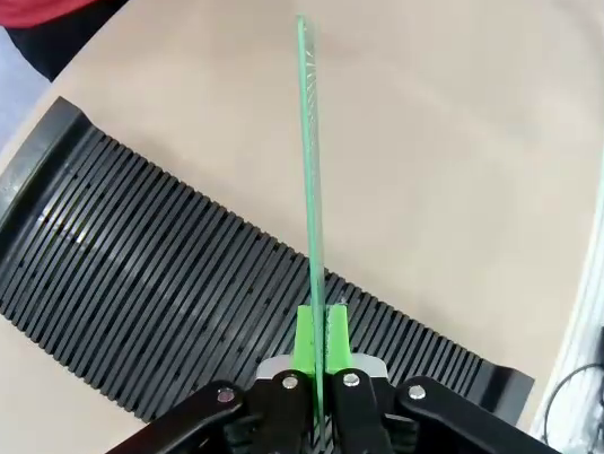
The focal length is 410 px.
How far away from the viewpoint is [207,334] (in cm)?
29.1

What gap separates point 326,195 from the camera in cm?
35.7

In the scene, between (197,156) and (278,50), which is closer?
(197,156)

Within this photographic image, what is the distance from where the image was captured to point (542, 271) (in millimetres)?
381

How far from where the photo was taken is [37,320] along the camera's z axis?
10.66 inches

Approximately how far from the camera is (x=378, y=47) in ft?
1.341

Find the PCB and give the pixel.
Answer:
[308, 192]

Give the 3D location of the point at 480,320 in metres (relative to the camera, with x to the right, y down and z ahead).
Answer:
(0.168, 0.089, 0.356)

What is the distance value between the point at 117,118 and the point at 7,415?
28.6cm

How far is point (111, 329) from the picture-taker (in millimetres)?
280

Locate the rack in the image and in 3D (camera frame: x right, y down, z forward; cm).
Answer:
[134, 264], at (-12.8, 2.9, 29.6)

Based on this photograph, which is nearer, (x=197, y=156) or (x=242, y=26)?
(x=197, y=156)

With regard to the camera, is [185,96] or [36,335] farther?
[185,96]

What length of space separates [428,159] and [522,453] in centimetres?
34.3

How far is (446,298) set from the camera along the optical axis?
0.354 meters

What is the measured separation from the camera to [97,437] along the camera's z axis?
0.900 ft

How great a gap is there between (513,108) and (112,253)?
0.447 m

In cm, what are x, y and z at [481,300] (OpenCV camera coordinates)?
(17.0, 7.1, 36.1)

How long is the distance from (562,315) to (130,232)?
1.415 feet
